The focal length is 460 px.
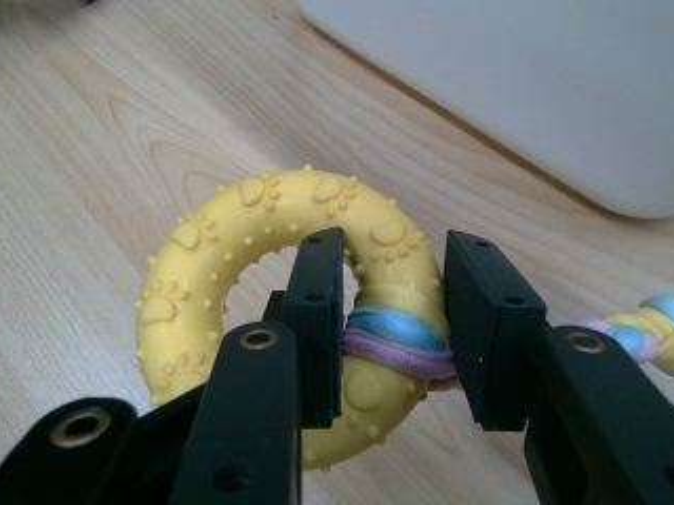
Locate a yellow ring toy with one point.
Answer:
(228, 274)

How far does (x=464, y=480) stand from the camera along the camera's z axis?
157 mm

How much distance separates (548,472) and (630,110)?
13.6 cm

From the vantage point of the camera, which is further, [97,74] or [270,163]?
[97,74]

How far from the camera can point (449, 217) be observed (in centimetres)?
20.6

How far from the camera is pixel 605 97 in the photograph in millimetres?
154

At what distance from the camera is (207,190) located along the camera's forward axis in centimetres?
22.4

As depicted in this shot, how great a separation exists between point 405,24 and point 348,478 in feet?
0.611

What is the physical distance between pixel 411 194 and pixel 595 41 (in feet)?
0.310

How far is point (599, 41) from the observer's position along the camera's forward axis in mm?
142

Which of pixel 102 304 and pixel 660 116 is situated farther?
pixel 102 304

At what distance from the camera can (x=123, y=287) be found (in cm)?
20.4

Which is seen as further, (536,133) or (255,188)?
(536,133)

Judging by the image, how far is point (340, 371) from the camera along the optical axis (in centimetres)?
8.2

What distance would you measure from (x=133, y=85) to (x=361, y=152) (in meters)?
0.139

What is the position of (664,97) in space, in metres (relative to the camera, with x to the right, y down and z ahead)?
(0.104, -0.049, 0.140)

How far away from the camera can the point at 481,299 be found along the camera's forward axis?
0.078 metres

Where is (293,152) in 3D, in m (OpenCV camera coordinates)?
(-0.021, -0.050, 0.231)
